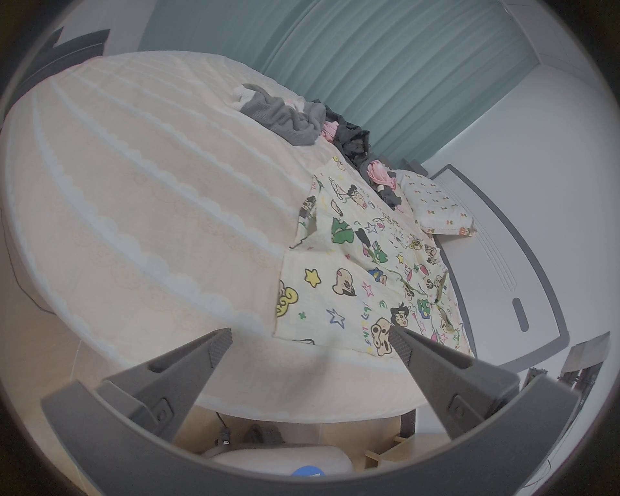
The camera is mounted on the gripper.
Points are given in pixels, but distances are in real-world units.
| range the point at x=226, y=309 to the point at x=393, y=155 | 75.0 inches |
| the point at x=393, y=155 depth beyond the point at x=278, y=275 | 51.0 inches |
| depth order the point at x=339, y=298 vs the point at x=221, y=243 - farther | the point at x=339, y=298 |
| sensor-to-point at x=385, y=139 distance | 52.2 inches |
| which farther the point at x=226, y=309 or the point at x=348, y=380 | the point at x=348, y=380 |
| real distance the point at x=385, y=139 to the point at x=278, y=275 | 68.7 inches |
